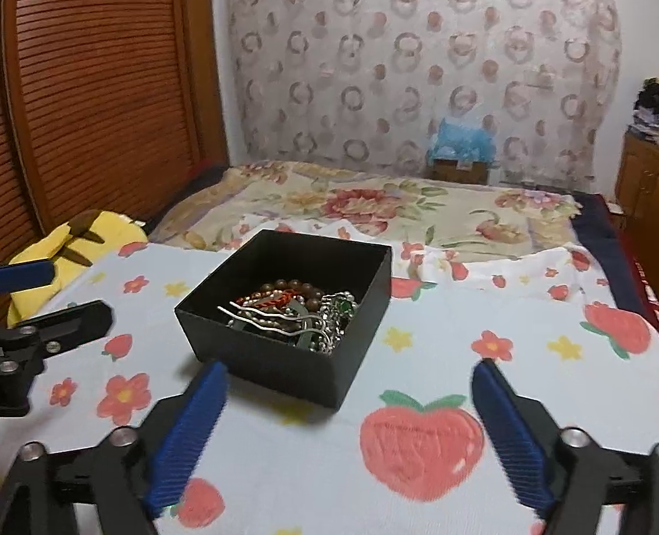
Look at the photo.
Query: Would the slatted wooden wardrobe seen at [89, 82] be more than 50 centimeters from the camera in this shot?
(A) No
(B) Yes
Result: (B)
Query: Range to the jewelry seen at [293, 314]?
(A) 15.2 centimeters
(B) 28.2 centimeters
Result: (B)
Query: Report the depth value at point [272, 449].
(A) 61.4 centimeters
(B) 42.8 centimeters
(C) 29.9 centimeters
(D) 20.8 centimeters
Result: (D)
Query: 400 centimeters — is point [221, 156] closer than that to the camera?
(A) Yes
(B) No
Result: (A)
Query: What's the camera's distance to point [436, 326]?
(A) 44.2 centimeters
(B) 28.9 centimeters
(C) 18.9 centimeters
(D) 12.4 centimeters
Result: (B)
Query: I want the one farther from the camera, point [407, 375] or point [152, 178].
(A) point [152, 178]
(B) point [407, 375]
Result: (A)
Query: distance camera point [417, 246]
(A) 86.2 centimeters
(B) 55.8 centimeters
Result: (A)
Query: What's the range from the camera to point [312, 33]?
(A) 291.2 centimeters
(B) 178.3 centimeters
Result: (B)
